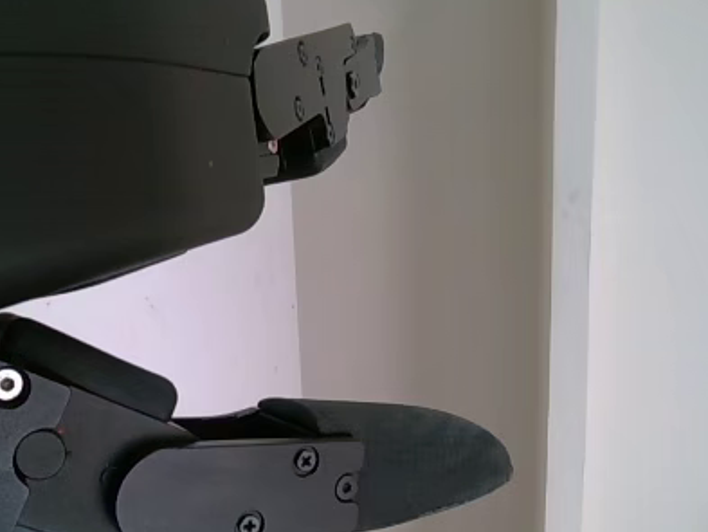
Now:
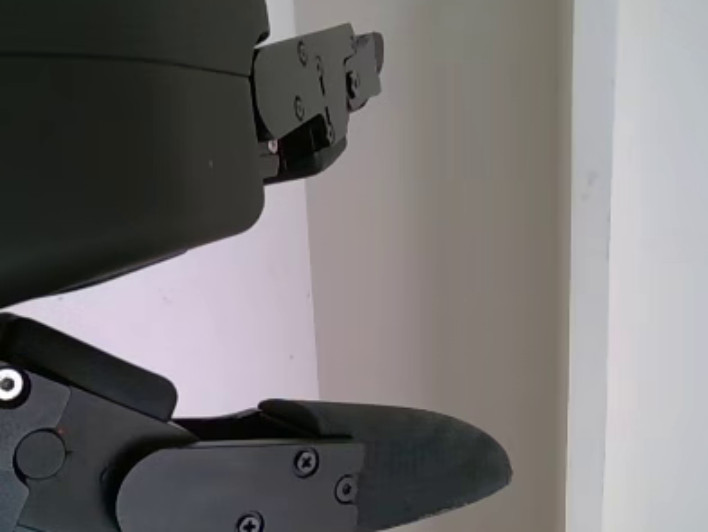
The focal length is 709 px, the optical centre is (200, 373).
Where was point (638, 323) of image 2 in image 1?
[619, 338]
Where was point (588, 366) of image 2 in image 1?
[569, 380]
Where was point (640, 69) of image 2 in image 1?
[621, 88]
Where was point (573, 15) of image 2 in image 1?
[557, 34]
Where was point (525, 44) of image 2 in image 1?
[509, 61]
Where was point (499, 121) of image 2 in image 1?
[484, 137]
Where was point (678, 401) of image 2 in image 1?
[657, 415]
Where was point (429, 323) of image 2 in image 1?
[414, 335]
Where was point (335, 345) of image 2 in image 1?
[320, 356]
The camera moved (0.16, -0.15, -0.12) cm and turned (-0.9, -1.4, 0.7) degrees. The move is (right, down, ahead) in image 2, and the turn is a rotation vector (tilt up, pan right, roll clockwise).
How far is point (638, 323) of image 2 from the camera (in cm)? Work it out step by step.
In image 1: (619, 338)
Lens distortion: small
Corrected for the turn = (619, 338) rotated by (0.9, 1.4, -0.7) degrees = (643, 321)
Disparity in x = 643 − 638 = 5 px, too small to triangulate
Estimated depth ≈ 48.7 cm
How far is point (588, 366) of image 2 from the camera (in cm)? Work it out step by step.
In image 1: (569, 380)
Lens distortion: small
Corrected for the turn = (569, 380) rotated by (0.9, 1.4, -0.7) degrees = (591, 364)
Disparity in x = 591 − 588 = 3 px, too small to triangulate
Estimated depth ≈ 50.4 cm
